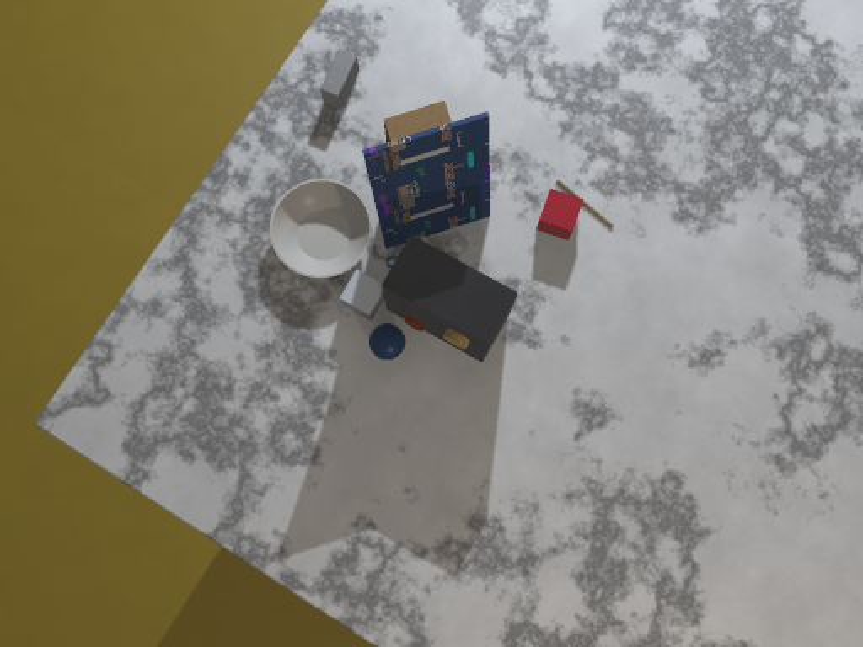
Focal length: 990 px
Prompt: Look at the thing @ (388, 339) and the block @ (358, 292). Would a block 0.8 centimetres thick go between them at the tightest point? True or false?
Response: true

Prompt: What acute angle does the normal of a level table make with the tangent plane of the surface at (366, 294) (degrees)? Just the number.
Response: 89

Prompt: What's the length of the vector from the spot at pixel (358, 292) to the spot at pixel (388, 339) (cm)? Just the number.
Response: 6.2

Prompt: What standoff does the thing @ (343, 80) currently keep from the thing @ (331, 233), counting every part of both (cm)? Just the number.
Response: 9.5

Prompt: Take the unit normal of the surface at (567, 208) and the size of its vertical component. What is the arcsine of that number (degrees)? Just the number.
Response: 90

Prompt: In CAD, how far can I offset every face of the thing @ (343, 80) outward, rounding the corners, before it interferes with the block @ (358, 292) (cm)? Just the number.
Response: 19.9

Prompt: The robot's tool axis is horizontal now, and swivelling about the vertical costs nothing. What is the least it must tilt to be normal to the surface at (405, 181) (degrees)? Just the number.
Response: 11

